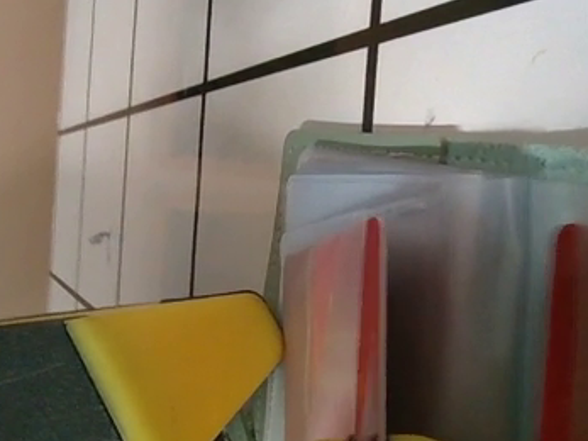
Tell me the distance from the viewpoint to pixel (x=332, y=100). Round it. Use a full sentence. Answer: From the lens, pixel (x=332, y=100) is about 15 cm away.
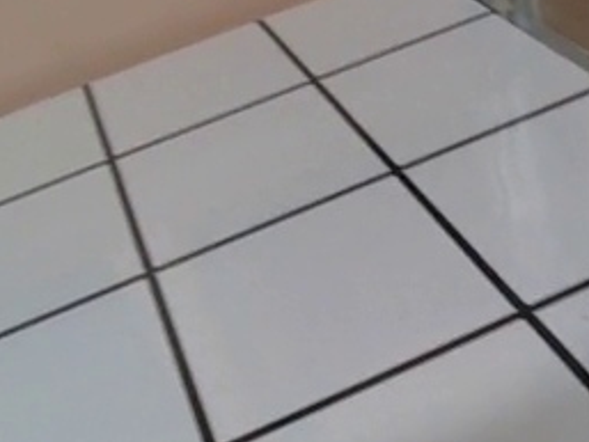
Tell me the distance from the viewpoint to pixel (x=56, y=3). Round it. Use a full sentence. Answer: From the lens, pixel (x=56, y=3) is about 49 cm away.
